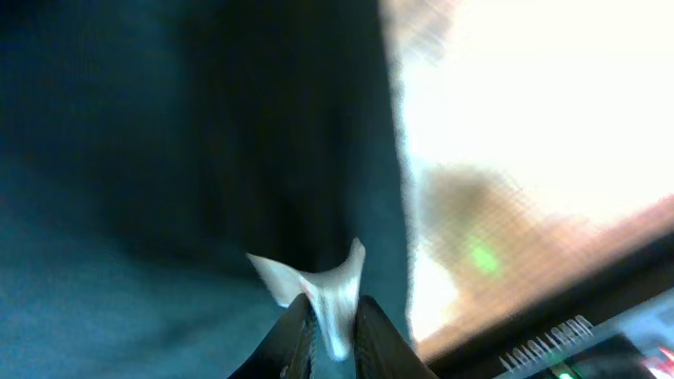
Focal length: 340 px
Report the depth value at pixel (x=384, y=133).
(a) 12 cm
(b) 26 cm
a
Please report the distance between the lens and pixel (x=595, y=46).
(a) 6 cm
(b) 11 cm
b
Can you measure pixel (x=42, y=363) to pixel (x=521, y=171)?
(a) 6 cm
(b) 12 cm
(c) 22 cm
(d) 41 cm
c
Does the camera see pixel (x=521, y=171) at a greater distance than pixel (x=359, y=54)?
(a) Yes
(b) No
a
Tell me how far into the scene pixel (x=42, y=363) sits, measured from the camera.
(a) 15 cm
(b) 26 cm
(c) 45 cm
a
Pixel (x=401, y=166): less than 6 cm from camera?
(a) No
(b) Yes
a
Tell me the distance between the camera and pixel (x=655, y=196).
(a) 6 cm
(b) 25 cm
(c) 10 cm
(d) 15 cm
d
